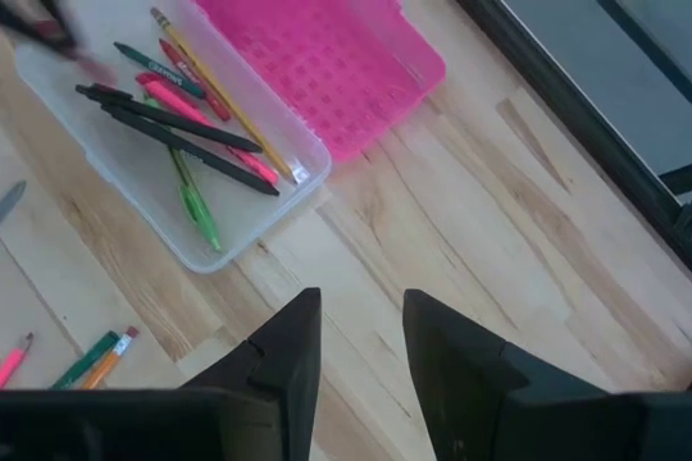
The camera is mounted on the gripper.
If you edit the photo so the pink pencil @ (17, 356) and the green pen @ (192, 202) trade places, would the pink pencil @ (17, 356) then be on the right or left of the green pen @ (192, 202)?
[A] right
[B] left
[A]

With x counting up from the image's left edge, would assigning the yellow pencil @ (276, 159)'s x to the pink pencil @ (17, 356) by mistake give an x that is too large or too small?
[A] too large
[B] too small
[A]

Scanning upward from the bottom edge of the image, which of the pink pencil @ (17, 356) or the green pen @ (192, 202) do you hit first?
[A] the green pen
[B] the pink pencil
[B]

